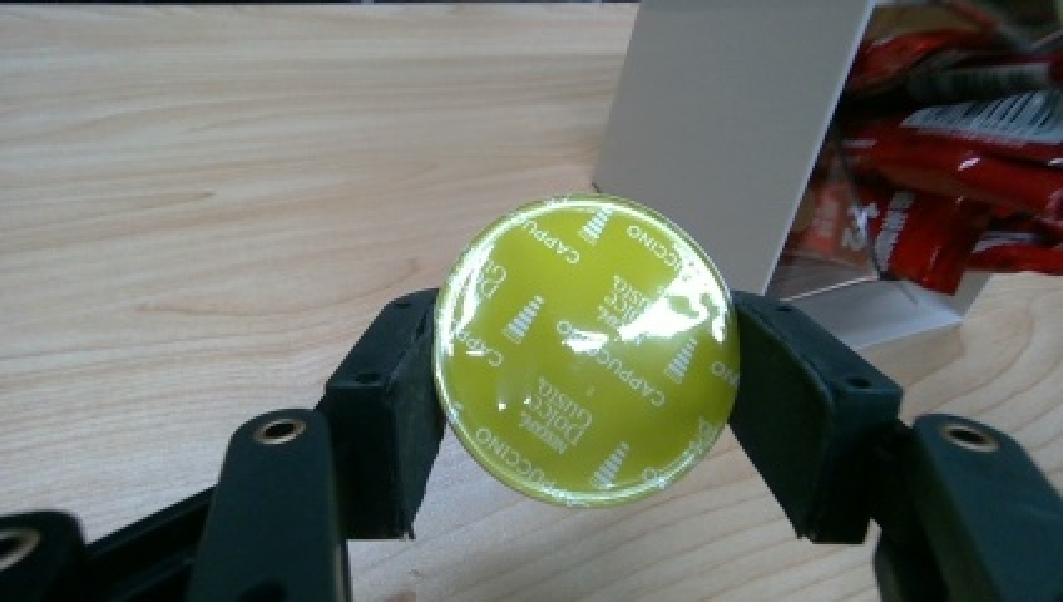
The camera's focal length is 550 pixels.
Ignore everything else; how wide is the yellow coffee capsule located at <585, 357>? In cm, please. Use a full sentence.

The span of the yellow coffee capsule located at <585, 357> from edge to edge is 5.0 cm.

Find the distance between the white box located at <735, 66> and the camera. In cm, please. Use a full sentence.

From the lens, the white box located at <735, 66> is about 17.0 cm away.

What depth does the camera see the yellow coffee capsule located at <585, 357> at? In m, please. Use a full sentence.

The depth of the yellow coffee capsule located at <585, 357> is 0.087 m.

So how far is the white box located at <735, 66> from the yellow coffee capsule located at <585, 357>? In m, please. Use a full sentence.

The estimated distance from the yellow coffee capsule located at <585, 357> to the white box located at <735, 66> is 0.130 m.

